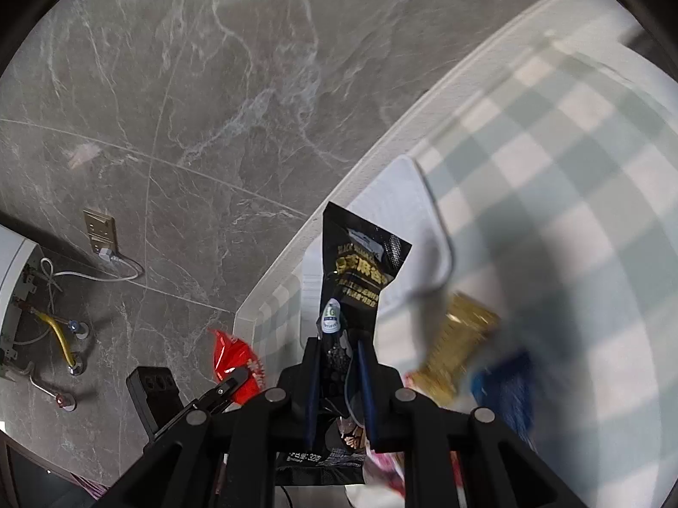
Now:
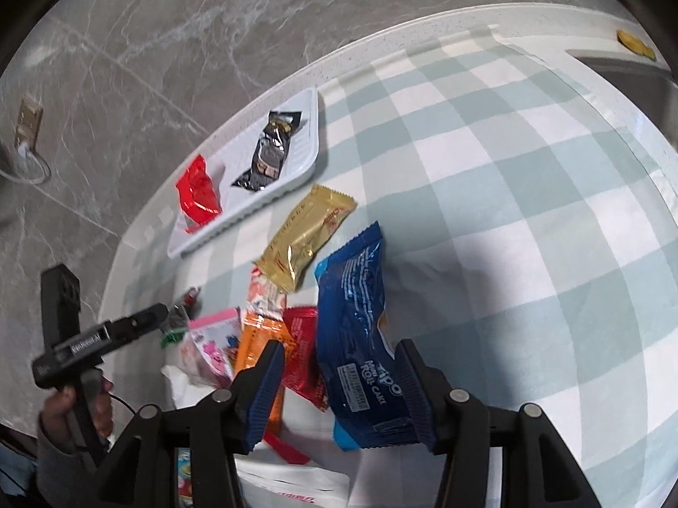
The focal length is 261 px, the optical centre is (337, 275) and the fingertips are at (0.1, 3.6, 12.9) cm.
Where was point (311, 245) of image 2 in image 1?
[465, 364]
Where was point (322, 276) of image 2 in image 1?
[480, 394]
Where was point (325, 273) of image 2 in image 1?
[482, 392]
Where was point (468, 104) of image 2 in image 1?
[576, 166]
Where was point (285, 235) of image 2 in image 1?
[439, 356]
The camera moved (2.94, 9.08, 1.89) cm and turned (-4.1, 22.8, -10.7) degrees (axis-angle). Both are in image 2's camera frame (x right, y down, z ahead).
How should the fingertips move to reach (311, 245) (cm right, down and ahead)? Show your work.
In image 1: (465, 364)
Lens distortion: too large to triangulate
Estimated depth ≈ 19.7 cm
Right of the camera = (x - centre x) * depth / focal length = (311 - 337) * 19.7 / 261 = -2.0 cm
Down from the camera = (y - centre y) * depth / focal length = (245 - 275) * 19.7 / 261 = -2.3 cm
From the fingertips = (right, down, depth) - fingertips = (-2.0, -2.3, 19.7) - (0.1, 3.6, 12.9) = (-2.1, -5.9, 6.8) cm
Would closing now pinch that exact spot? no
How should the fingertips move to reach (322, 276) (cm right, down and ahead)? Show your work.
In image 1: (480, 394)
Lens distortion: too large to triangulate
Estimated depth ≈ 17.1 cm
Right of the camera = (x - centre x) * depth / focal length = (322 - 337) * 17.1 / 261 = -1.0 cm
Down from the camera = (y - centre y) * depth / focal length = (276 - 275) * 17.1 / 261 = 0.1 cm
From the fingertips = (right, down, depth) - fingertips = (-1.0, 0.1, 17.1) - (0.1, 3.6, 12.9) = (-1.1, -3.5, 4.2) cm
Would closing now pinch that exact spot? no
